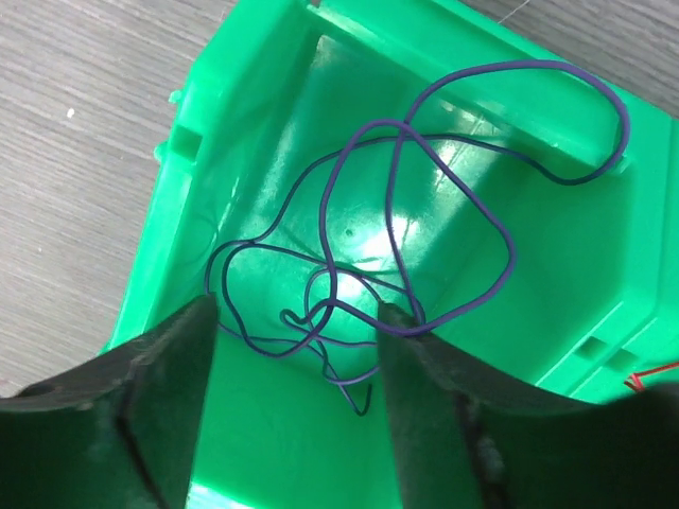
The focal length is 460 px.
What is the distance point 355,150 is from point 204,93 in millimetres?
88

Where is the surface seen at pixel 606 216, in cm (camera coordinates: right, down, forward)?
(7.1, -1.0, 12.7)

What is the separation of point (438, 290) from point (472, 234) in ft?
0.092

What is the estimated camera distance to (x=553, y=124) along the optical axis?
0.433 feet

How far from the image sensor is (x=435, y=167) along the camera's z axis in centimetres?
18.3

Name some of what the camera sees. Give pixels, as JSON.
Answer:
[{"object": "thin purple cable", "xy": [403, 244]}]

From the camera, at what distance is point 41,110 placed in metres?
0.181

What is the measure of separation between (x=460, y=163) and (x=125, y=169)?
13.9 centimetres

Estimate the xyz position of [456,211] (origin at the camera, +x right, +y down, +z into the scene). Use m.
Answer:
(0.047, -0.017, 0.190)

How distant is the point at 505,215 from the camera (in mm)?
178

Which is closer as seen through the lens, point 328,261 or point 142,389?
point 142,389

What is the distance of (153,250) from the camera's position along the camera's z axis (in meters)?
0.118

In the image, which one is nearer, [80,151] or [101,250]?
[80,151]

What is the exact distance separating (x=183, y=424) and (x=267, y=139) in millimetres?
111

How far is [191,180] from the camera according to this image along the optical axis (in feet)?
0.357

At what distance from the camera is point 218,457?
0.559ft

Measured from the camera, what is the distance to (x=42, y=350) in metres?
0.243

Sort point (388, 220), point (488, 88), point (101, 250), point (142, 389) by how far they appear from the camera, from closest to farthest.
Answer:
point (142, 389), point (488, 88), point (388, 220), point (101, 250)
